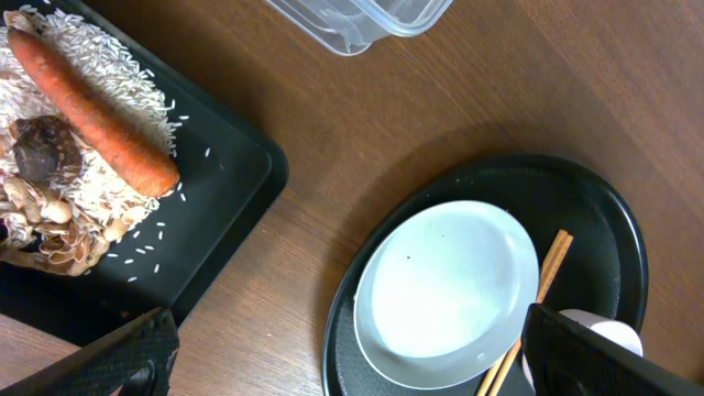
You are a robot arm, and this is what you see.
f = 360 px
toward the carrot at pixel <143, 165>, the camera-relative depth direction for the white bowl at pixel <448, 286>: closer
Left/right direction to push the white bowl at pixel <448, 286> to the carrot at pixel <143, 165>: left.
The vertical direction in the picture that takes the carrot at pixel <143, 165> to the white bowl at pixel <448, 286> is down.
